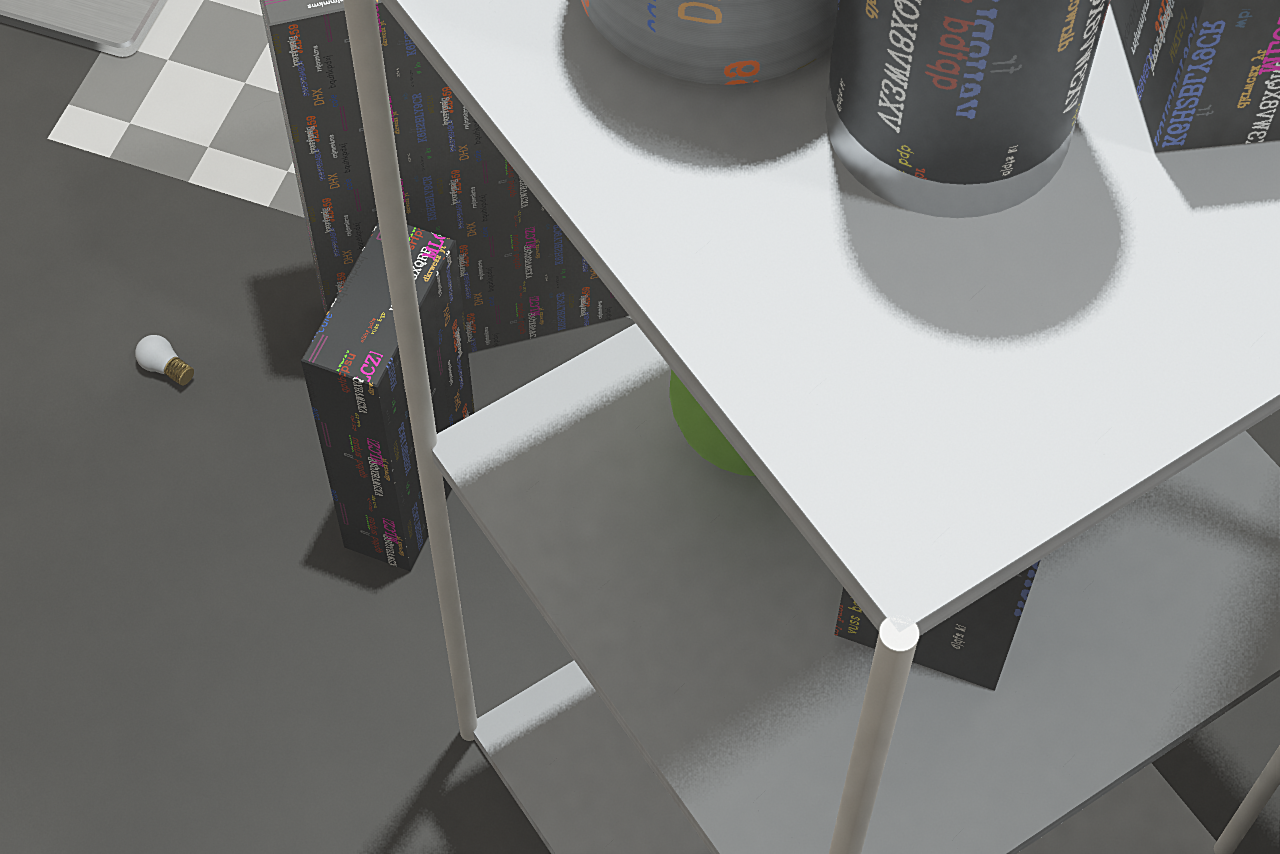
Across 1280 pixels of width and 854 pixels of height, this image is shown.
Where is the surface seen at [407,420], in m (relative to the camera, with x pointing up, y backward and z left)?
(0.003, -1.101, 0.113)

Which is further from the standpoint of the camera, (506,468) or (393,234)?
(506,468)

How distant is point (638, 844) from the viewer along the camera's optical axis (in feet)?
3.654

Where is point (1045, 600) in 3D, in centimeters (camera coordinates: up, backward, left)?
(-6.6, -86.4, -15.4)

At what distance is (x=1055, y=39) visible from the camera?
54.5cm

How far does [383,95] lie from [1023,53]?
236 mm

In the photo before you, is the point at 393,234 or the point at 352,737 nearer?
the point at 393,234

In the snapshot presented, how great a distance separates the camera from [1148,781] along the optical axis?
3.714ft

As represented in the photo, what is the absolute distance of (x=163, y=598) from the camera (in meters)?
1.191

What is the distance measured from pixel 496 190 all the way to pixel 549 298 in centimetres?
11.1

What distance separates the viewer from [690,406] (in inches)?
33.60

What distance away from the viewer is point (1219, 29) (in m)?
0.570

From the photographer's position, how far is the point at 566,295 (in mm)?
1246

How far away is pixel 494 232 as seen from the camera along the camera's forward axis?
117.7 centimetres

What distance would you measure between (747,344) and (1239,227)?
136mm

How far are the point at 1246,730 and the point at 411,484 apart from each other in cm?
44.2

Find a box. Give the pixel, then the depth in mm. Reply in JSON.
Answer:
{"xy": [376, 397], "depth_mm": 1046}

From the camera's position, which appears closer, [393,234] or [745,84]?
[745,84]
